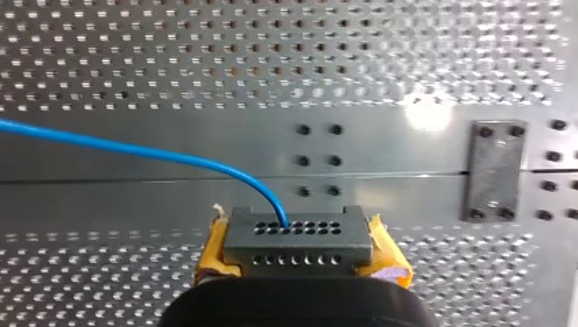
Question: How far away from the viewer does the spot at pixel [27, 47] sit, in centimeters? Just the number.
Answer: 36

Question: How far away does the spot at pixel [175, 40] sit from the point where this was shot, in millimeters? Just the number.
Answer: 365

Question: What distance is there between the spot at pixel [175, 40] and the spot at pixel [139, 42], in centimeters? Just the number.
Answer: 3

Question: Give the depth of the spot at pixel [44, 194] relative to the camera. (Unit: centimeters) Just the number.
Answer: 39

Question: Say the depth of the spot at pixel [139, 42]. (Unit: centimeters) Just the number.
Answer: 36

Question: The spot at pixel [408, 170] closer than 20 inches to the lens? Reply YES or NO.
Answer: YES

